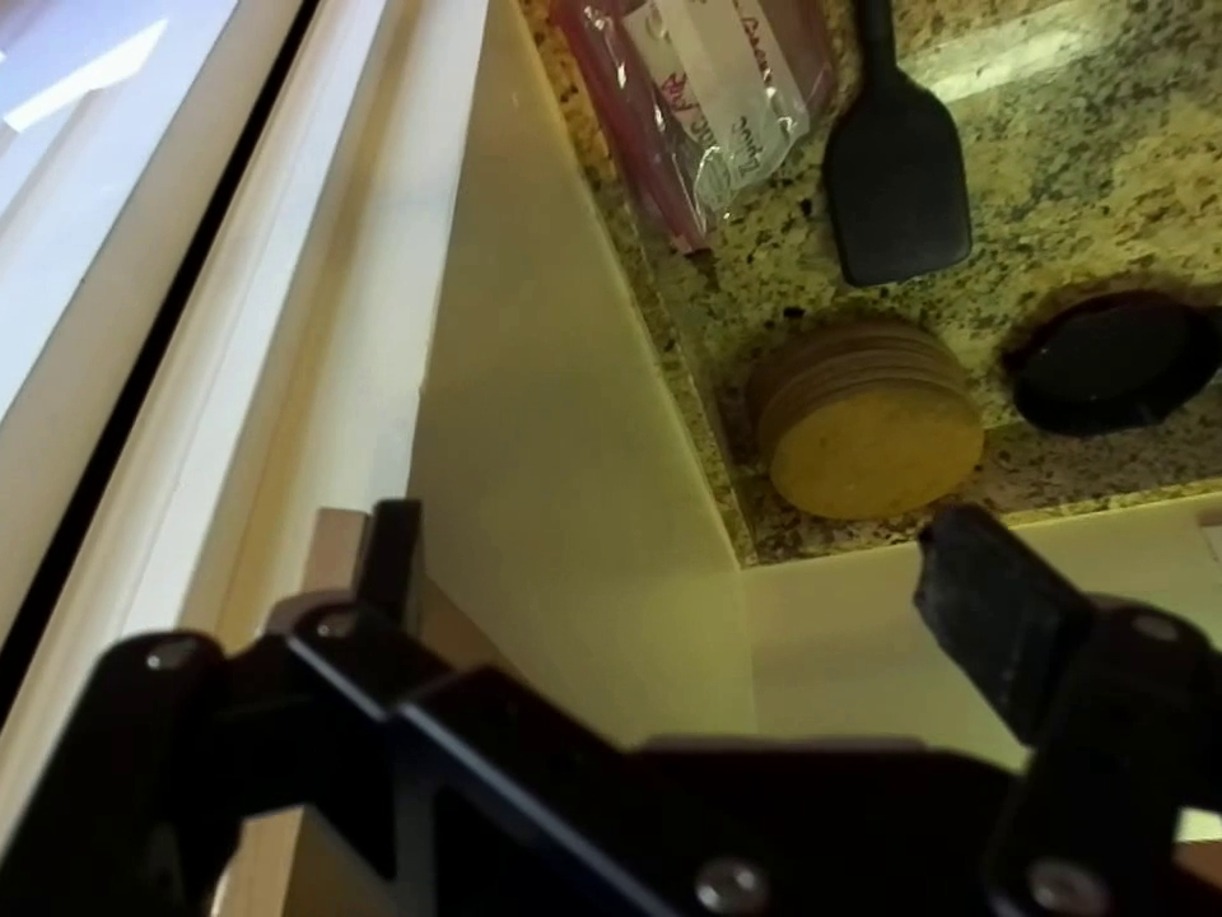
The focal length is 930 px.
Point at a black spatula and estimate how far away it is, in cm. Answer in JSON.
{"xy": [891, 170], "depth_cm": 68.9}
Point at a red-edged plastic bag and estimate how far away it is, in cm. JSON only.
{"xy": [705, 68], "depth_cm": 56.8}
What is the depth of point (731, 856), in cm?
7.2
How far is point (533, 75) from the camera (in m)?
0.542
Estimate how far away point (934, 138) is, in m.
0.671
